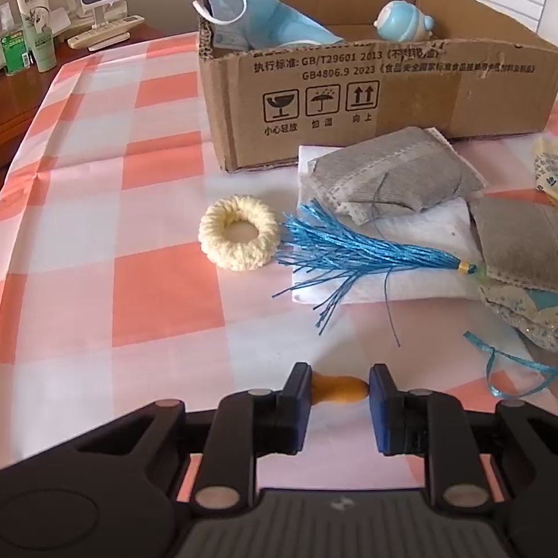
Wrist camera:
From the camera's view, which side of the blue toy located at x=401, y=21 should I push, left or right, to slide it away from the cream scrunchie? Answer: left
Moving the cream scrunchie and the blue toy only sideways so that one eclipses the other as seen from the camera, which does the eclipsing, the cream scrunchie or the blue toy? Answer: the cream scrunchie
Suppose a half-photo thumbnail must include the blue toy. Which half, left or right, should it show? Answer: right
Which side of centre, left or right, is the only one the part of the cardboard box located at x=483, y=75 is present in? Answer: right
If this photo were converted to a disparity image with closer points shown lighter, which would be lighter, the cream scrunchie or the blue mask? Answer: the cream scrunchie
